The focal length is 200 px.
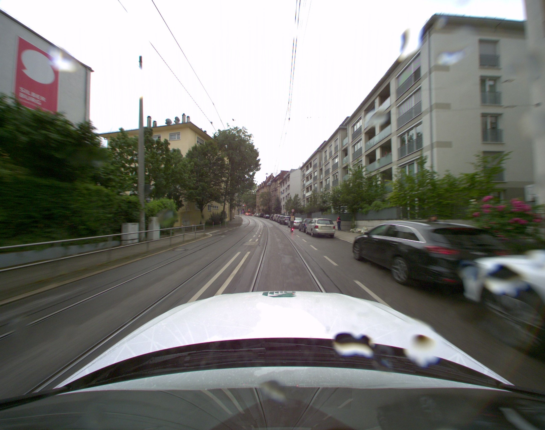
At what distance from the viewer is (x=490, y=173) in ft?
44.4

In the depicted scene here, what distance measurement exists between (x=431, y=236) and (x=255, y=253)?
597 centimetres

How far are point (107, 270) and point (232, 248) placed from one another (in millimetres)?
4784

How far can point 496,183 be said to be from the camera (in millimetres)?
12756

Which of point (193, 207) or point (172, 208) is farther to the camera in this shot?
point (193, 207)

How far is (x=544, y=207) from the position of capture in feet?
24.1

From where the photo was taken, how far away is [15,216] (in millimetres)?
6175

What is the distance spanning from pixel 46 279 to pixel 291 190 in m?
62.8

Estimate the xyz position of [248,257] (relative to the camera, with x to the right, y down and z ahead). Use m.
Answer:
(-1.05, 1.61, 7.54)

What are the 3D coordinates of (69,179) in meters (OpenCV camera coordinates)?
(-8.26, -1.35, 8.13)

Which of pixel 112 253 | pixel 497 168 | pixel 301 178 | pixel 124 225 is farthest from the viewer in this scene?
pixel 301 178

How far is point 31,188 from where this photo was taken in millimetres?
6551

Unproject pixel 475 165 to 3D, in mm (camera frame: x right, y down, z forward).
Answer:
(12956, -3139, 13291)

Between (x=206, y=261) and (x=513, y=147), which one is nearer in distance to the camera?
(x=206, y=261)

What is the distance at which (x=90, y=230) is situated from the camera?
8.73m

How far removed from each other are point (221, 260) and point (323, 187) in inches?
1436

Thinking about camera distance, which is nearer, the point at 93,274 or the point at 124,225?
the point at 93,274

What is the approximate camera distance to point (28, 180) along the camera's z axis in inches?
255

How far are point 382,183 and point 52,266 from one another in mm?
23715

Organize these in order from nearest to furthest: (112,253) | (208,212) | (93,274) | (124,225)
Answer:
(93,274), (112,253), (124,225), (208,212)

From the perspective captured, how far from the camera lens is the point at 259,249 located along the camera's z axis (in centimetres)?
957

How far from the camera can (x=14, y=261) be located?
20.1 feet

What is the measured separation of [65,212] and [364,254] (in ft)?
35.7
